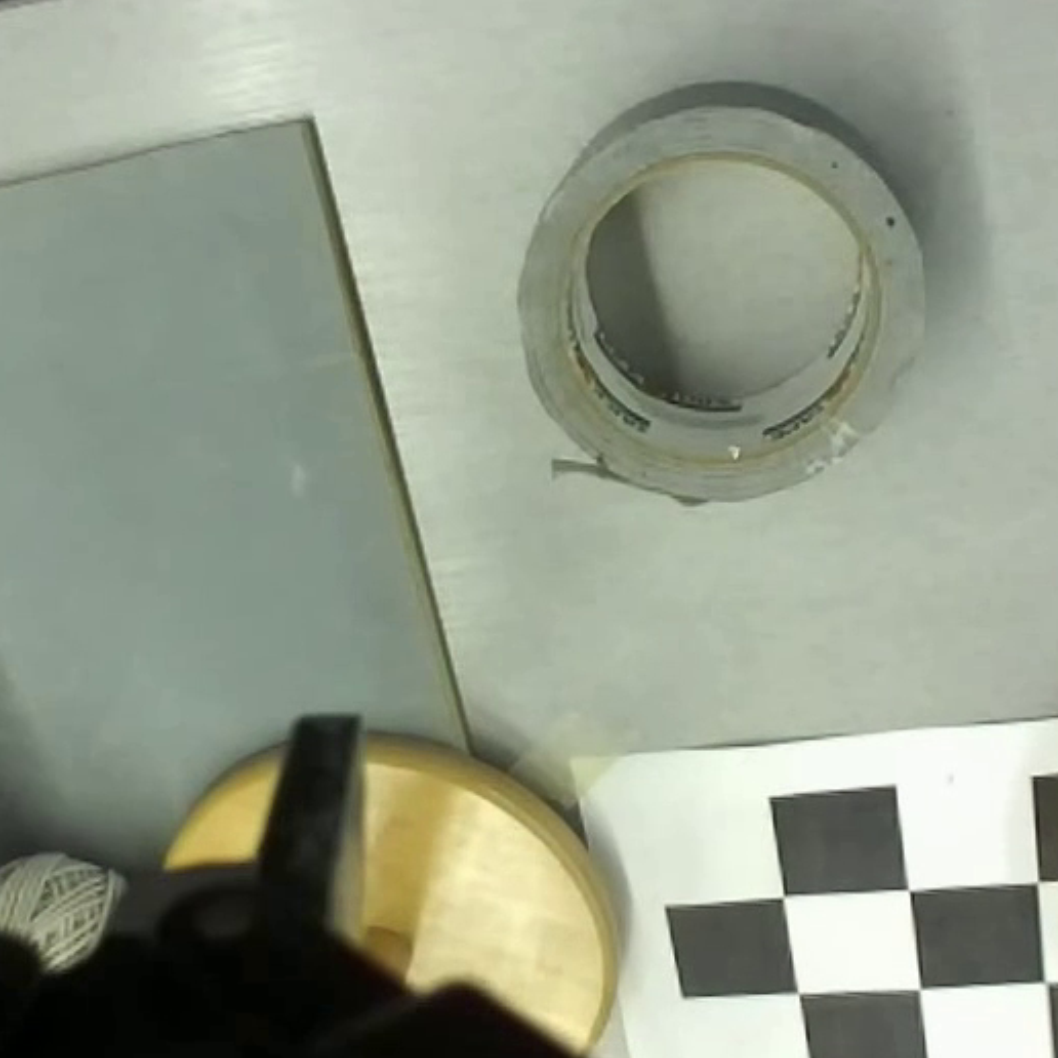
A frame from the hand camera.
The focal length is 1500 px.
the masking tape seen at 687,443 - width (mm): 99
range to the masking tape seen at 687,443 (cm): 40
